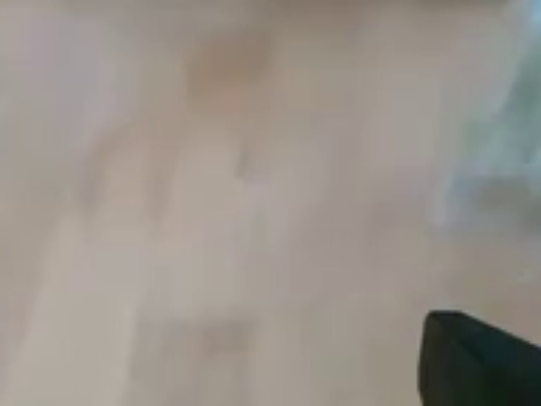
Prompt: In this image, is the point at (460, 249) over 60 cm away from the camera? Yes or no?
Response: No

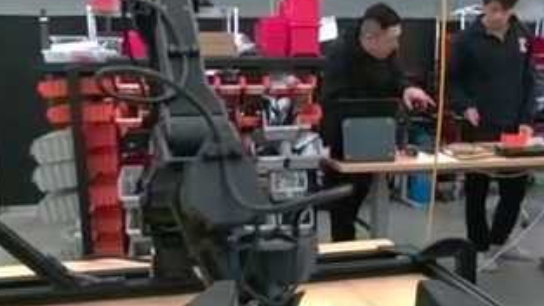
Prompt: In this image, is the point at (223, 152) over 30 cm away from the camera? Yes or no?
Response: Yes

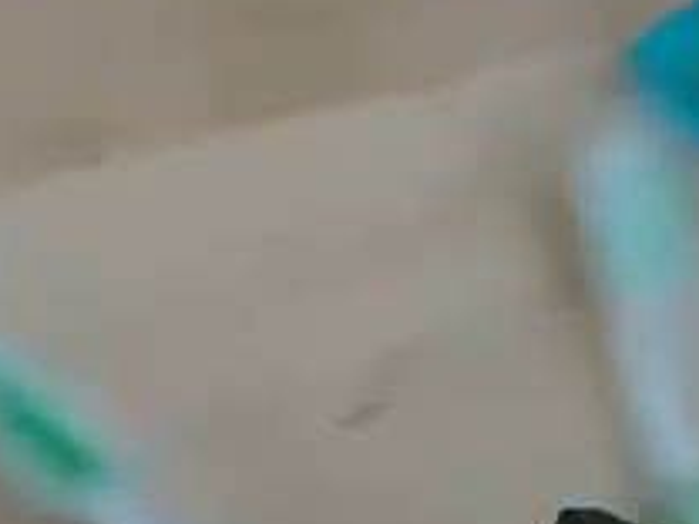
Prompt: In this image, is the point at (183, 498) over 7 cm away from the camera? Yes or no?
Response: Yes

